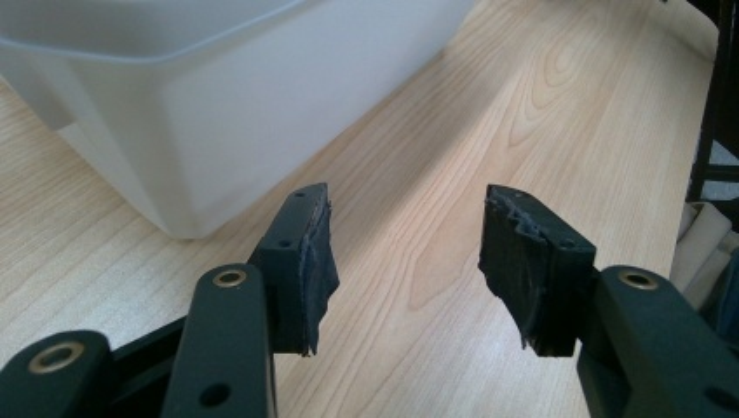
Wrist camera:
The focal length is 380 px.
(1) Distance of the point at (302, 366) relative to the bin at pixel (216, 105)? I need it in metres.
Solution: roughly 0.106 metres
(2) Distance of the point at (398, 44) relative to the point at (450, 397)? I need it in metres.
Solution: roughly 0.165 metres
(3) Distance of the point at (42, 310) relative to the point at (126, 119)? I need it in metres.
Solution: roughly 0.098 metres
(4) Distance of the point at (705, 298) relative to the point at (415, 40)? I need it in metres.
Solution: roughly 0.259 metres
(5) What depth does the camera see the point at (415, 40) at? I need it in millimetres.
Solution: Close to 199 millimetres.
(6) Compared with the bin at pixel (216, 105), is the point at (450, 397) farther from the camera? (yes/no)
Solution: yes
